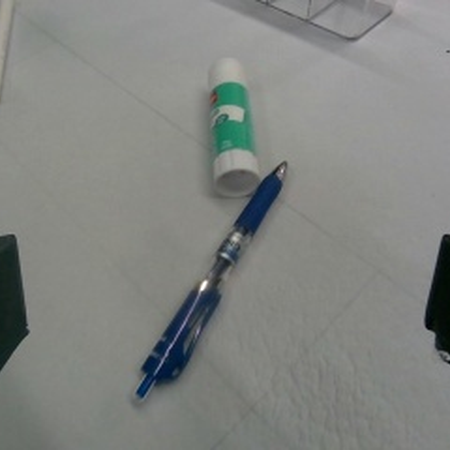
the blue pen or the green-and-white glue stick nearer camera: The blue pen.
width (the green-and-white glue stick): 2.4 centimeters.
